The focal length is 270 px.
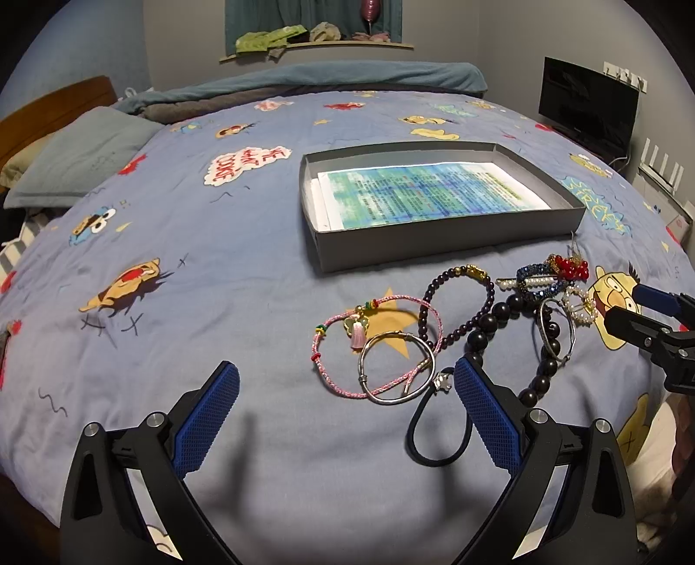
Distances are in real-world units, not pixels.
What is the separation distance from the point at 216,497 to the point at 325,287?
0.525 ft

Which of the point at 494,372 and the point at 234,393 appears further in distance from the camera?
the point at 494,372

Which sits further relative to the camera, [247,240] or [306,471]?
[247,240]

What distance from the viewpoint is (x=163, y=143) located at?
1.930 feet

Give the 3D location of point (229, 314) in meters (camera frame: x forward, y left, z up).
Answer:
(0.177, 0.085, -0.019)

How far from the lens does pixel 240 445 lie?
124 mm

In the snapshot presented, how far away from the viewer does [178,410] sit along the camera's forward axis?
70 millimetres

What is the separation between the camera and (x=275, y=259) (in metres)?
0.220

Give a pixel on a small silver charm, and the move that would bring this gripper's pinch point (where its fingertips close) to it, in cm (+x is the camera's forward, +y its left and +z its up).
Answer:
(442, 382), offset (1.7, -5.7, -2.3)

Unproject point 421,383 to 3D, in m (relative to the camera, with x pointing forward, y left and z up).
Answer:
(0.150, -0.044, -0.058)

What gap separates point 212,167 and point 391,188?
12.59 inches

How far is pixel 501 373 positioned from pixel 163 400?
0.219 metres

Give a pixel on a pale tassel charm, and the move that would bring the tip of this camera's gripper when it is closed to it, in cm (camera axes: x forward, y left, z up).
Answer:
[358, 334], offset (3.5, -0.7, 0.6)

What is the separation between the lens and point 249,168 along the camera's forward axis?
370 millimetres

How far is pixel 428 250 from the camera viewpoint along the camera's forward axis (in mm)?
200

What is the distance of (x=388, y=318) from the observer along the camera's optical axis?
0.175 meters

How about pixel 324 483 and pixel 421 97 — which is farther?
pixel 421 97

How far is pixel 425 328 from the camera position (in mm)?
170

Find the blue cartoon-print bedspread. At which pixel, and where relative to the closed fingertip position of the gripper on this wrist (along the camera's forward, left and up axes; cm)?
(217, 244), offset (11.3, 13.0, 7.8)

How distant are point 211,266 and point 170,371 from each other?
0.108 m

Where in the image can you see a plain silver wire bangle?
[398,370]
